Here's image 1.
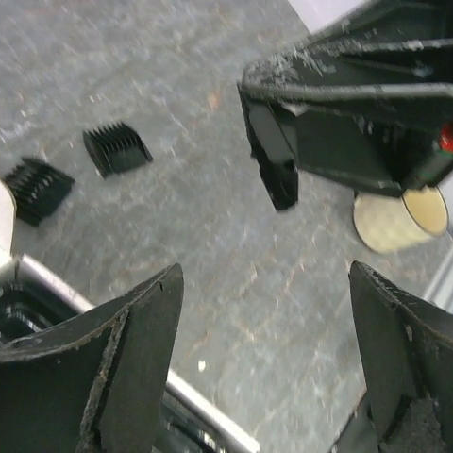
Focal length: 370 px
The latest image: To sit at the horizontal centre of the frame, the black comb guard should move right.
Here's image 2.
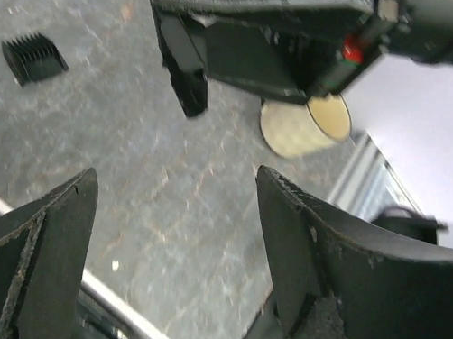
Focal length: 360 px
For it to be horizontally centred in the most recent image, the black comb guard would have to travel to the right.
